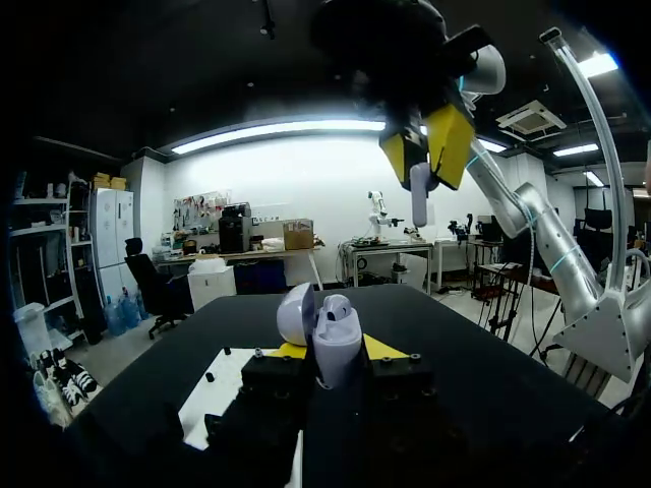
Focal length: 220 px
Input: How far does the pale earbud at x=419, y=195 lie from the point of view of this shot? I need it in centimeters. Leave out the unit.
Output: 9
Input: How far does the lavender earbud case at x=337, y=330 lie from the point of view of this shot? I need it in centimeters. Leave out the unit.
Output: 10
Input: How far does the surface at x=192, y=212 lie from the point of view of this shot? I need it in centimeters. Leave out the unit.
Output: 287
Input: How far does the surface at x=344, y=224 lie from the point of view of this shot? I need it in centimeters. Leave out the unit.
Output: 310
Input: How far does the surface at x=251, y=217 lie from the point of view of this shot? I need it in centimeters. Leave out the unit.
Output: 295
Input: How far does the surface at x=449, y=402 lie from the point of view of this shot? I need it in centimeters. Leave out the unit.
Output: 19
